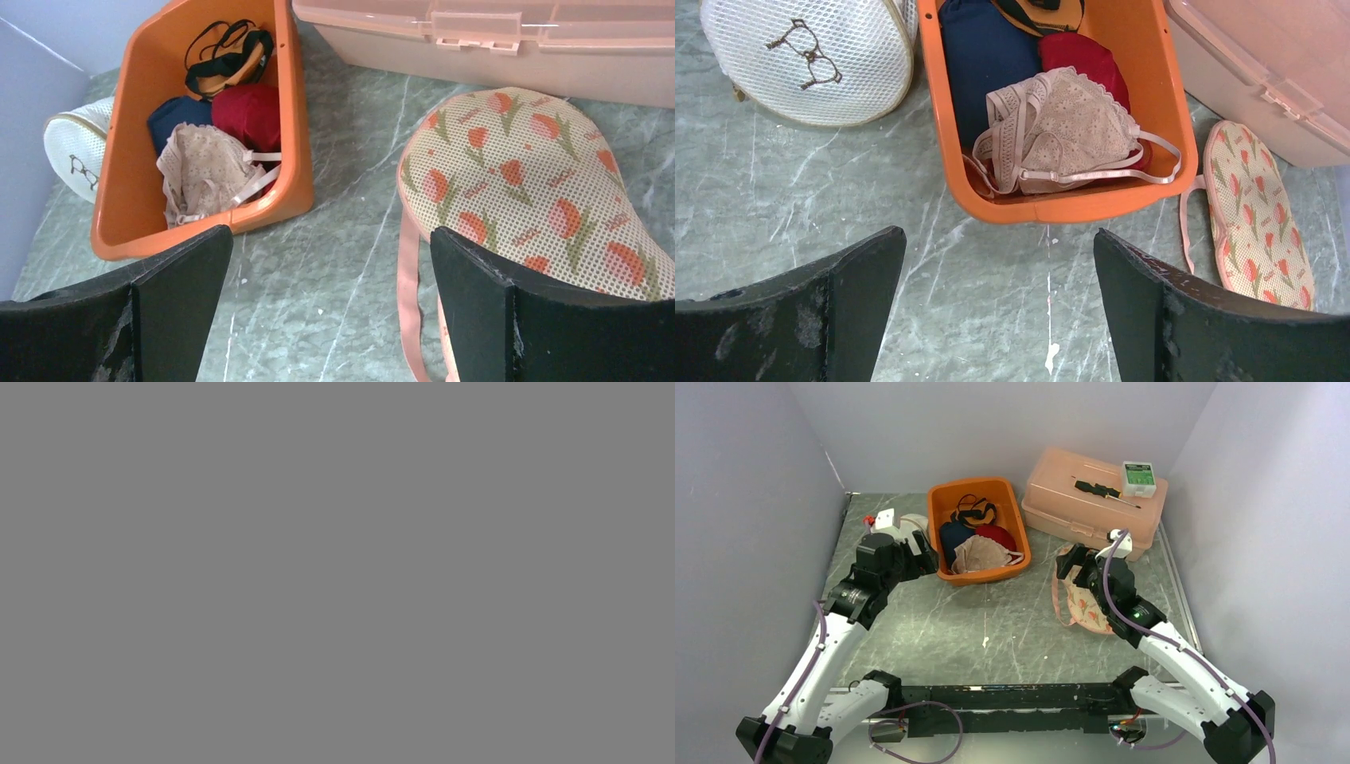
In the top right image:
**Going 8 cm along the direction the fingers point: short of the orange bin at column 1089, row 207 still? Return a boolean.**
True

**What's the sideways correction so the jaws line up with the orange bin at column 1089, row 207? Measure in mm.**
78 mm to the right

